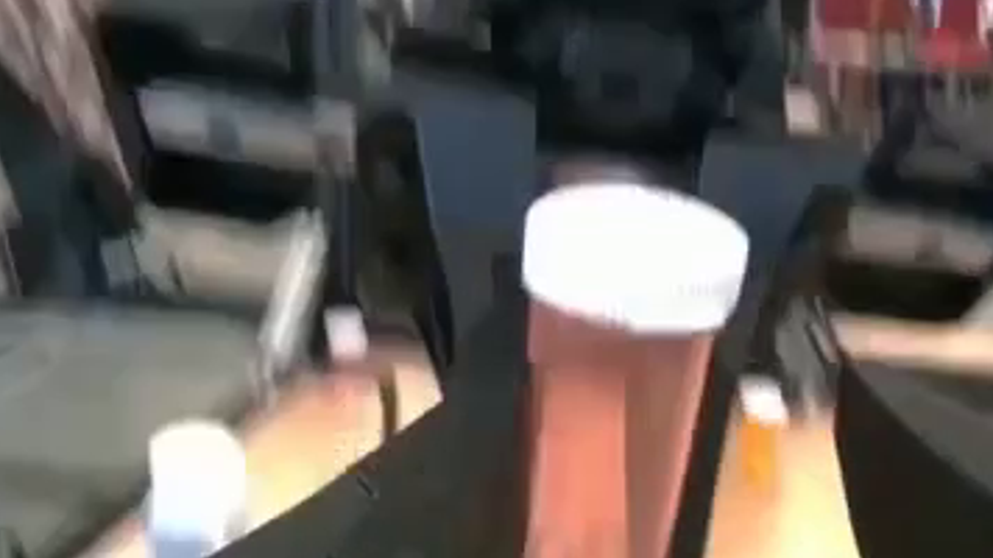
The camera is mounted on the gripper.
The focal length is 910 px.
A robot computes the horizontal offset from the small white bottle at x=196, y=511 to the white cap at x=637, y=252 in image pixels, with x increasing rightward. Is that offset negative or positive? Positive
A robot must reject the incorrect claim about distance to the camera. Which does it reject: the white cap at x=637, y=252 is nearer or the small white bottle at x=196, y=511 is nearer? The small white bottle is nearer
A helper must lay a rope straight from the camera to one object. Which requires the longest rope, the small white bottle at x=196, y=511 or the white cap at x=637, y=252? The small white bottle
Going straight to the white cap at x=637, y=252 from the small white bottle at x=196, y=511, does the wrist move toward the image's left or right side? Right
